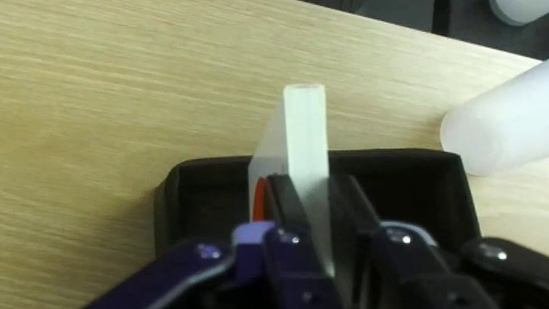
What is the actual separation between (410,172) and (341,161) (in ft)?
0.18

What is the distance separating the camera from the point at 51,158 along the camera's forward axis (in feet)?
1.07

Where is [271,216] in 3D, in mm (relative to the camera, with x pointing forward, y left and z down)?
(155, 1, 17)

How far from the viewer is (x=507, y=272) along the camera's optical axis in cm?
12.0

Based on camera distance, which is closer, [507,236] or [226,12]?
[226,12]

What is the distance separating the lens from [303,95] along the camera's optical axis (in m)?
0.17

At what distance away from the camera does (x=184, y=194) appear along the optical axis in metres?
0.33

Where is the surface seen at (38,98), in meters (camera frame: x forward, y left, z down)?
(0.333, 0.145, -0.035)

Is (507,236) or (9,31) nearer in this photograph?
(9,31)

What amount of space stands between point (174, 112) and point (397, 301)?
263mm

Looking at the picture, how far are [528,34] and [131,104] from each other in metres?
0.56

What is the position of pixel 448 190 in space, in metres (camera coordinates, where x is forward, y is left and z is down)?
(0.337, -0.099, 0.020)

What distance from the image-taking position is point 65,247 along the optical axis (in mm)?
320

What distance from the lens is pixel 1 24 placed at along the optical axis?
335 millimetres

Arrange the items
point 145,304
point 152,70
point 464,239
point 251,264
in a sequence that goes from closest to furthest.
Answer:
point 145,304 → point 251,264 → point 464,239 → point 152,70

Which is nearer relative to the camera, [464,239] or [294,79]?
[464,239]

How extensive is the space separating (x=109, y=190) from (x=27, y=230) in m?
0.05

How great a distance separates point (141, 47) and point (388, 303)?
0.28m

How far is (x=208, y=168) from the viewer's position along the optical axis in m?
0.29

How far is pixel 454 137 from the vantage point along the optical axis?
15.71 inches

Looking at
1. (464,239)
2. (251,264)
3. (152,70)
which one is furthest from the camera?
(152,70)

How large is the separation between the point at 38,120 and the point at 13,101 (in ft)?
0.06

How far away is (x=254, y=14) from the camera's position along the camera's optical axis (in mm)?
388
